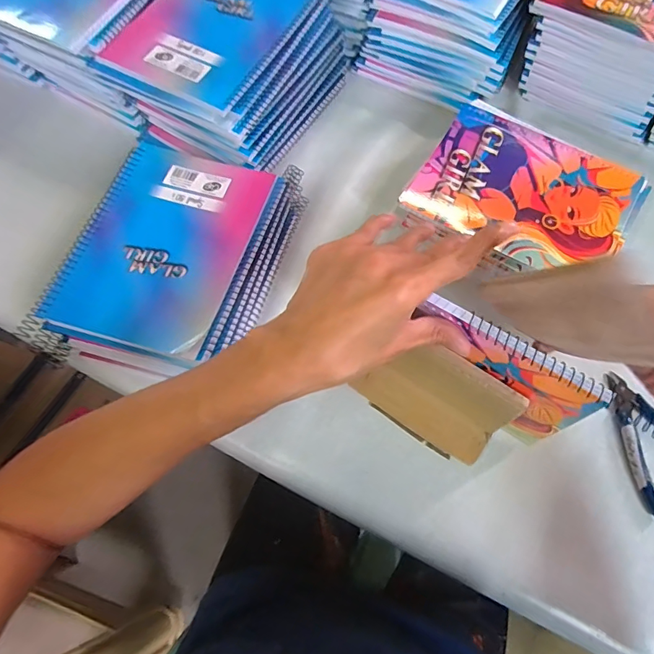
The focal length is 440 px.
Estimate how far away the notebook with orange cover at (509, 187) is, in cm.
42.7
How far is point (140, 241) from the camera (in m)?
0.402
